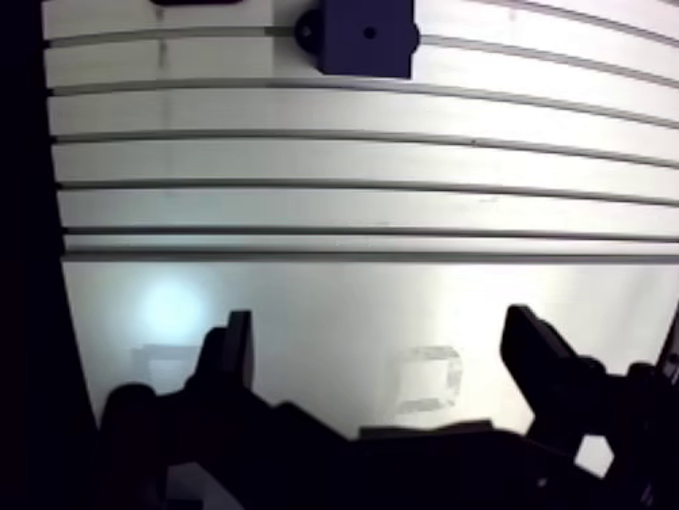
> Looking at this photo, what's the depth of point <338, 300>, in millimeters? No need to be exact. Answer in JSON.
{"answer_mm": 565}
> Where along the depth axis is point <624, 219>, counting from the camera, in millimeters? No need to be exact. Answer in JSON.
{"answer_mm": 577}
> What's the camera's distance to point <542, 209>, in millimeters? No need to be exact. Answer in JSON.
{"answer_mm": 559}
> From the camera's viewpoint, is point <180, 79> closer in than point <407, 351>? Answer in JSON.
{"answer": true}
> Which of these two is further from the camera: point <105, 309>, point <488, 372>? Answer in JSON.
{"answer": "point <488, 372>"}
